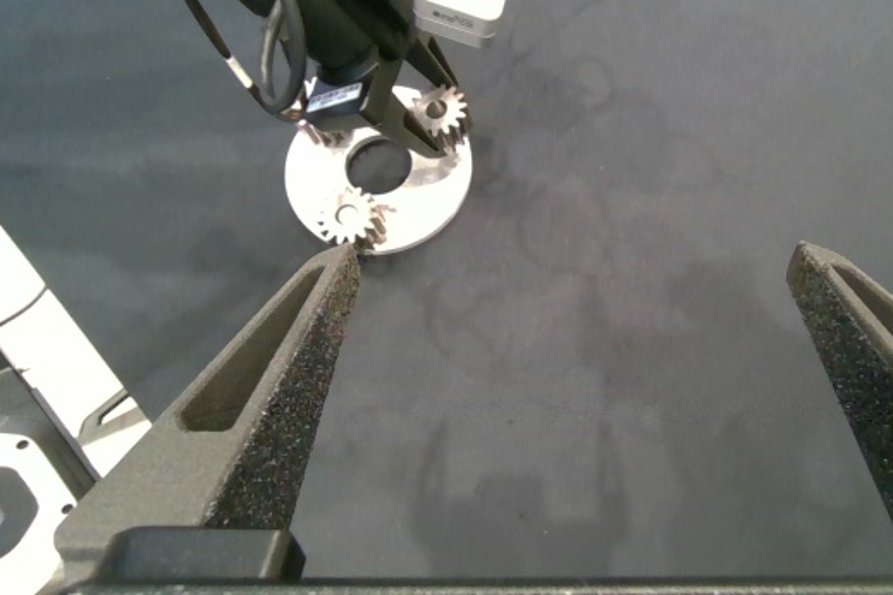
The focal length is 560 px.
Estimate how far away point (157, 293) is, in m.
0.395
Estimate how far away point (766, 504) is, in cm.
34.9
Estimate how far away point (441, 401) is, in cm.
37.0
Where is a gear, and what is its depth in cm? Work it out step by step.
Position in the image: (439, 110)
Opposite edges: (425, 95), (466, 131)
Size in the image = sqrt((466 - 425)^2 + (131 - 95)^2) = 55 px
Actual size ≈ 3.7 cm
Depth = focal length * actual size / size in the image = 560 * 3.7 / 55 = 37.7 cm
